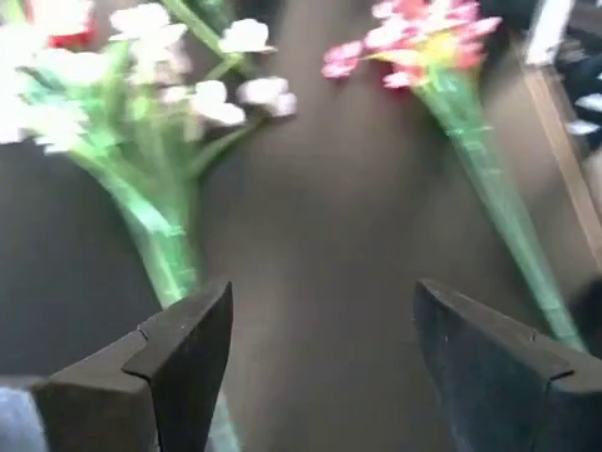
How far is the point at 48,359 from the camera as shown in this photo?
0.547 ft

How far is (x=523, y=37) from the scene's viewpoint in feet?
1.691

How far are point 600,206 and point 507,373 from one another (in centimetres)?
33.2

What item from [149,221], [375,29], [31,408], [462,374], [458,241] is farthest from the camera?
[375,29]

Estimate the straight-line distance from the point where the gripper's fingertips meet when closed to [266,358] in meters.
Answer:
0.093

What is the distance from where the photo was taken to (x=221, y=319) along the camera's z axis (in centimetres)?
9.1

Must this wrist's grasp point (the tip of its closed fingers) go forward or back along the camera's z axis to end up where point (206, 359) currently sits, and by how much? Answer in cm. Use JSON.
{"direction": "back", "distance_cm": 2.9}

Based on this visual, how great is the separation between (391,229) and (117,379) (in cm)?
22.2

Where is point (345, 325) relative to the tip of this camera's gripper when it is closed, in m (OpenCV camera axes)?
(0.015, 0.031, 0.100)

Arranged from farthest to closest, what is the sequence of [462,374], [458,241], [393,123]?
[393,123] > [458,241] > [462,374]

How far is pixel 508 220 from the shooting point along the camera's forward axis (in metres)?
0.292

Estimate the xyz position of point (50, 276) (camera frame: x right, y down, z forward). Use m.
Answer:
(-0.119, 0.024, 0.189)

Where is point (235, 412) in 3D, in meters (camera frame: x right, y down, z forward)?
(-0.028, 0.080, 0.172)

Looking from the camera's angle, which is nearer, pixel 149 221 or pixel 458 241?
pixel 149 221

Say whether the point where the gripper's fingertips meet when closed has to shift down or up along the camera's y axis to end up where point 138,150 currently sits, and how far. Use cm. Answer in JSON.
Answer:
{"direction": "up", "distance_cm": 6.4}

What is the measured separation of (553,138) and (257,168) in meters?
0.287

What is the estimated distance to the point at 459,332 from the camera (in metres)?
0.083

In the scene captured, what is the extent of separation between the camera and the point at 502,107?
39.3cm

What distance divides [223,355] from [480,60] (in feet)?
1.516

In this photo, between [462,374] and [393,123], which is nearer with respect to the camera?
[462,374]

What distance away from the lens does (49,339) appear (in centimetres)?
17.2

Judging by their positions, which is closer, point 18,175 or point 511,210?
point 18,175

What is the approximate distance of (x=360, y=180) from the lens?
0.282 m

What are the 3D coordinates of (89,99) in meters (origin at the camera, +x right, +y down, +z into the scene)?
(-0.128, -0.076, 0.241)

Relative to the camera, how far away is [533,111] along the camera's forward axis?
1.320 feet

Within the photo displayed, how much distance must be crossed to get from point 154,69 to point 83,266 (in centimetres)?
14.5

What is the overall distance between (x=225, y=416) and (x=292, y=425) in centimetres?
2.9
